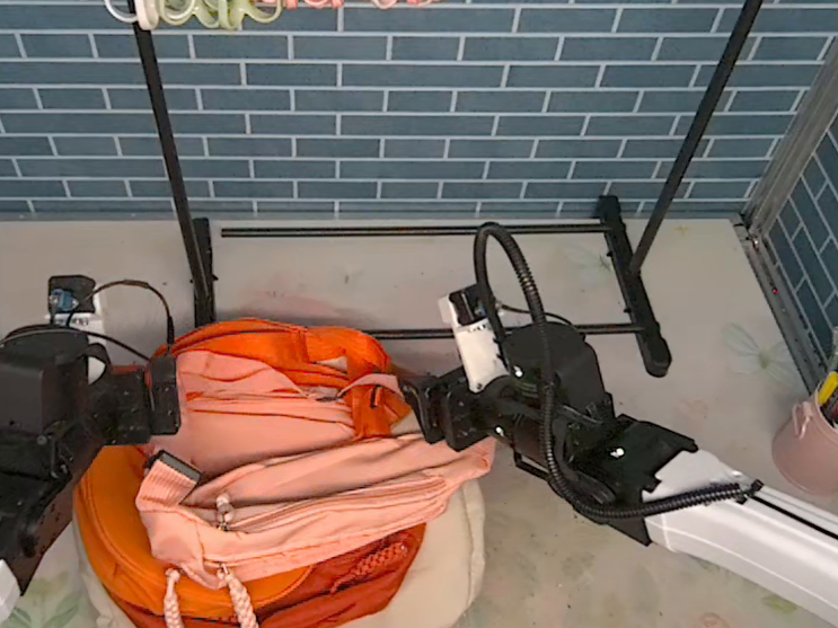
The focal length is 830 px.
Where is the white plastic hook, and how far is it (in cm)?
(143, 14), 72.3 cm
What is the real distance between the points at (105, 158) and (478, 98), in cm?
52.9
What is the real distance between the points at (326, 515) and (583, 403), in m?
0.229
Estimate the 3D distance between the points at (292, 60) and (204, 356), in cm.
42.1
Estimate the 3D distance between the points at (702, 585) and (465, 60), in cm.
67.5
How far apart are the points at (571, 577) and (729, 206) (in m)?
0.679
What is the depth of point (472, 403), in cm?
74.7
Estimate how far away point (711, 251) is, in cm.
120.8
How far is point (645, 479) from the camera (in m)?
0.590
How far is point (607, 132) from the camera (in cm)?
114.9
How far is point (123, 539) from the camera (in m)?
0.690
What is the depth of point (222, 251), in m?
1.208
